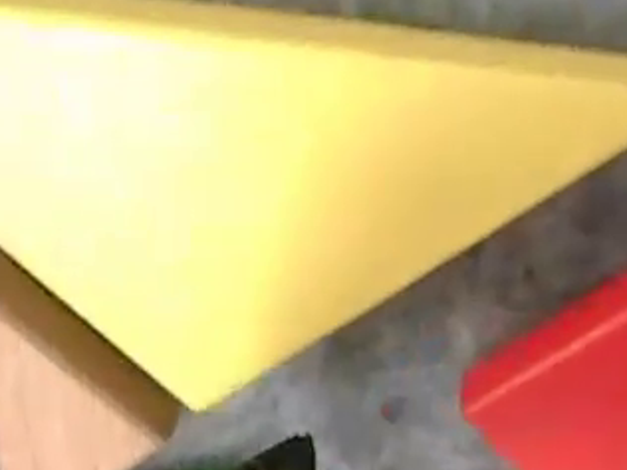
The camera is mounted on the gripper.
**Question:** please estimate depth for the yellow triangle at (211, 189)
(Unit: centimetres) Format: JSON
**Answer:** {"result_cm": 10.3}

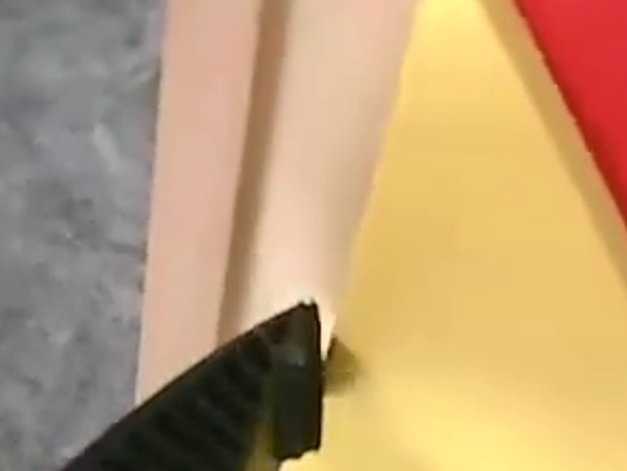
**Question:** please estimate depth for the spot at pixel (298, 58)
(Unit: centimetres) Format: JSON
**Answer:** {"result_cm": 11.2}

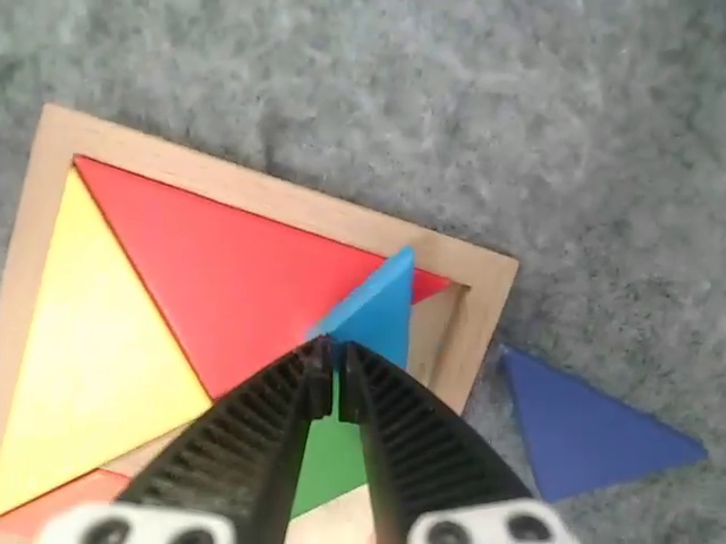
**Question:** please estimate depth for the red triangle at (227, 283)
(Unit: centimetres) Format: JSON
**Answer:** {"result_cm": 12.9}

